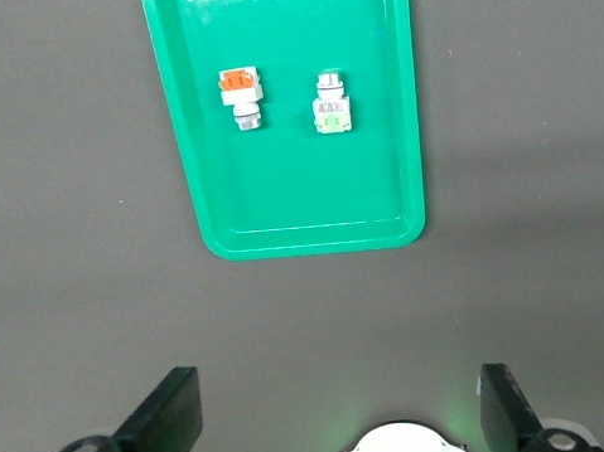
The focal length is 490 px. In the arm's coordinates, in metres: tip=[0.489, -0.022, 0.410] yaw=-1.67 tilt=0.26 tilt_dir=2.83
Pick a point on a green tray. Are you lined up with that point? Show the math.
Green tray: pixel (295, 8)
Going straight down, the gripper lands at: (383, 147)
Offset right in the picture ≈ -0.089 m
Offset up in the picture ≈ 0.151 m
Picture right, in the arm's axes = (cos(yaw), sin(yaw)) = (cos(-1.67), sin(-1.67)) = (-0.099, -0.995)
Picture up, in the arm's axes = (-sin(yaw), cos(yaw)) = (0.995, -0.099)
Move = offset right · picture right + offset up · picture up = -0.089 · (-0.099, -0.995) + 0.151 · (0.995, -0.099) = (0.159, 0.074) m
Goal = tip + move = (0.489, -0.022) + (0.159, 0.074) = (0.648, 0.052) m
Length of the move = √(0.159² + 0.074²) = 0.175 m
Lined up (within 0.02 m)? 0.175 ≥ 0.02, so no
